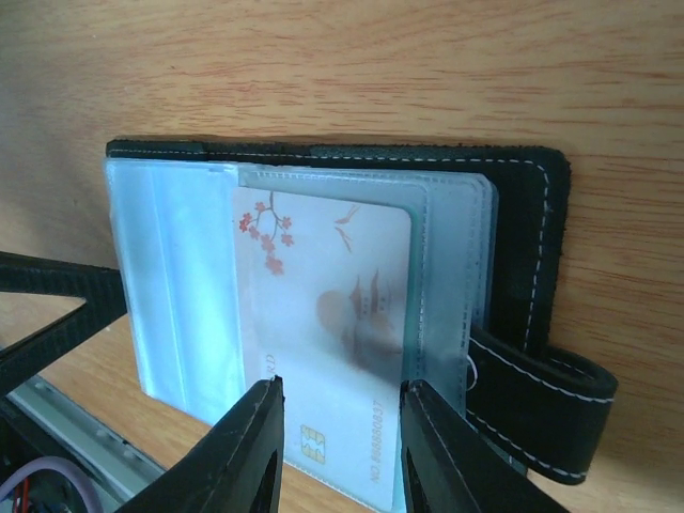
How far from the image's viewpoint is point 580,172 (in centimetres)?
7.9

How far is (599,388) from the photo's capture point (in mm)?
77

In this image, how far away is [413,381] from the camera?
0.299 ft

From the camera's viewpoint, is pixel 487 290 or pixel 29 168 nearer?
pixel 487 290

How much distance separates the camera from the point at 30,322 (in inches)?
10.10

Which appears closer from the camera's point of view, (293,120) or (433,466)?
(433,466)

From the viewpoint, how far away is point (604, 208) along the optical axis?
0.257ft

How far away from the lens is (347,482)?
0.122 metres

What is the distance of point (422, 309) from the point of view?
94 mm

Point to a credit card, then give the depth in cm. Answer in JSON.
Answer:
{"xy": [321, 289], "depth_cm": 10.9}

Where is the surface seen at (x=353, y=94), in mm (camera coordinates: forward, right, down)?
(101, 3, -38)

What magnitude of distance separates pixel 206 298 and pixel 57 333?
6.1 centimetres

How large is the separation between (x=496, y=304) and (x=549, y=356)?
15 mm

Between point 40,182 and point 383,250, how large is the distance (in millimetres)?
192

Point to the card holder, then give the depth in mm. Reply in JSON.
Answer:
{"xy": [524, 214], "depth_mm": 83}

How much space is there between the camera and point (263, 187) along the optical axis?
0.374 feet

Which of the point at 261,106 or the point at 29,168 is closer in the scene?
the point at 261,106

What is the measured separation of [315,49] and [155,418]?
0.588 feet

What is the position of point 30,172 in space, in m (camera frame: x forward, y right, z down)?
(0.206, -0.153, -0.040)
